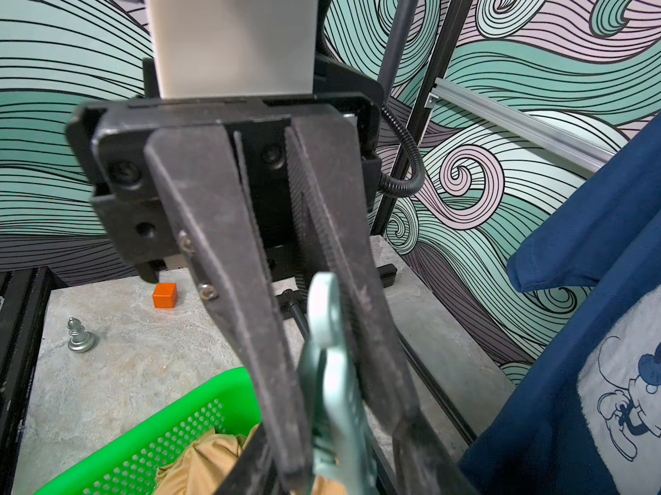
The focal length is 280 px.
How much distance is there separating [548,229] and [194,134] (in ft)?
1.260

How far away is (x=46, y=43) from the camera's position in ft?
1.122

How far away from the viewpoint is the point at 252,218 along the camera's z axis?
0.228 feet

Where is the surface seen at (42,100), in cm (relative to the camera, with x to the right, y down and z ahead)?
(-37.4, -17.8, 37.0)

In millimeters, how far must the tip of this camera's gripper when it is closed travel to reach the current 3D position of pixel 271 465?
40

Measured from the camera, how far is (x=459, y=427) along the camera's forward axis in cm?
45.6

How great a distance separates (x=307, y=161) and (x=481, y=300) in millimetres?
644

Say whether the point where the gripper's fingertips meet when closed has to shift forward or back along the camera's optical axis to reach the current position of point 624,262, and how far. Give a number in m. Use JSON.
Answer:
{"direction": "forward", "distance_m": 0.148}

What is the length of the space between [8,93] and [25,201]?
14.6 cm

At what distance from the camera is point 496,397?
1.697 ft

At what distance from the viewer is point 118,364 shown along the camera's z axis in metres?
0.411

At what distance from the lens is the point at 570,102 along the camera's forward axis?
0.427 m

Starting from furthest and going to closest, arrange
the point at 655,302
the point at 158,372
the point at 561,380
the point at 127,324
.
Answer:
the point at 127,324 > the point at 158,372 > the point at 561,380 > the point at 655,302

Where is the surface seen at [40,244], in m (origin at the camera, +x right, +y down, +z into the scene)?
(-0.473, -0.004, 0.467)

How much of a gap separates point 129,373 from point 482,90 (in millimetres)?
757

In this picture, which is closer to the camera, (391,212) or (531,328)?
(531,328)

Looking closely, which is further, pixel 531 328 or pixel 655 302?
pixel 531 328

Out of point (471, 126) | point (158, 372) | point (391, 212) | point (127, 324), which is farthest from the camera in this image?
point (391, 212)

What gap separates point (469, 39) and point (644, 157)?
1.407 feet

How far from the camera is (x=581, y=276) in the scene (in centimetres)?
31.0

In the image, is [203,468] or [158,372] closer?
[203,468]

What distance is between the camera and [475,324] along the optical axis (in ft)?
2.047

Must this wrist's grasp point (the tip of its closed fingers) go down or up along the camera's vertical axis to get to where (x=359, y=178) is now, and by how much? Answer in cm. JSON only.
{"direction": "up", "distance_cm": 6.8}

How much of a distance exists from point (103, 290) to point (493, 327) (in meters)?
0.753

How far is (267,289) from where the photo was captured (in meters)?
0.062

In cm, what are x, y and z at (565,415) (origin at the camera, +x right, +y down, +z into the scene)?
(24.9, 16.6, 28.9)

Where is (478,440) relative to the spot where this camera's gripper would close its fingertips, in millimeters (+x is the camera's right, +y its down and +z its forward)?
(193, 188, 269)
